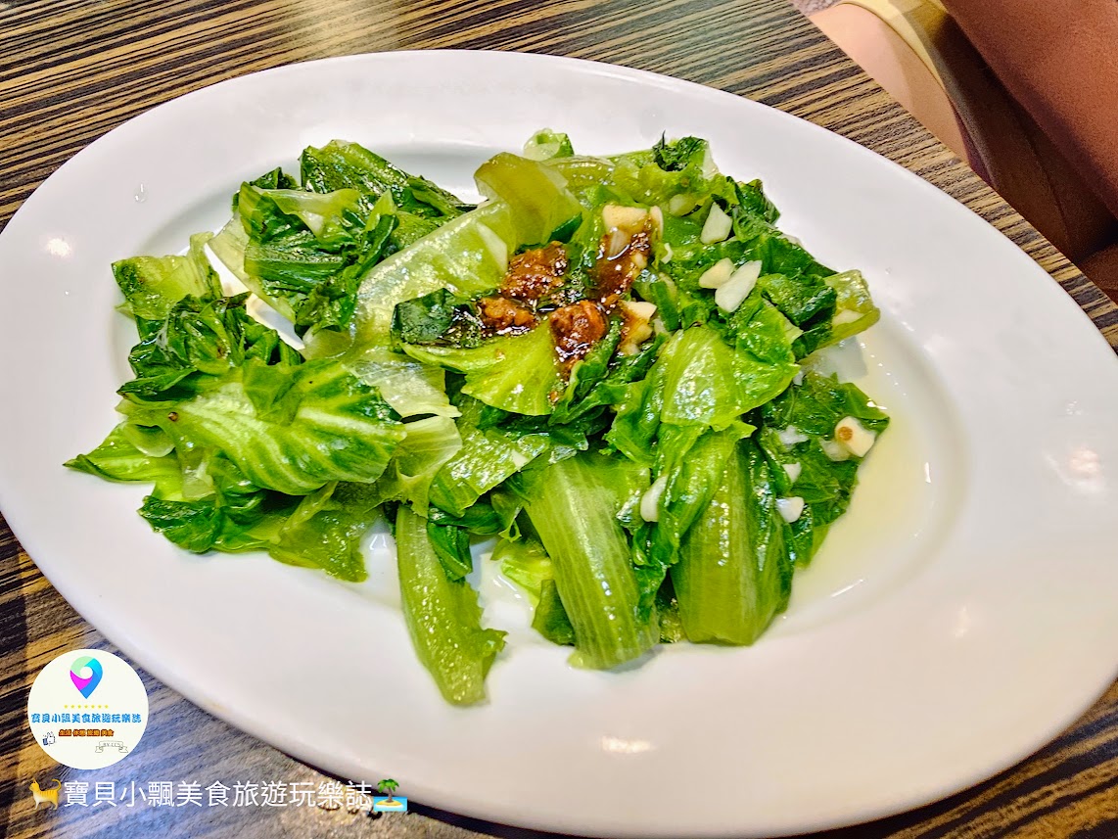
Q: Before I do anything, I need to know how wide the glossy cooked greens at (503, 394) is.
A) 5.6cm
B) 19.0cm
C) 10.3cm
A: B)
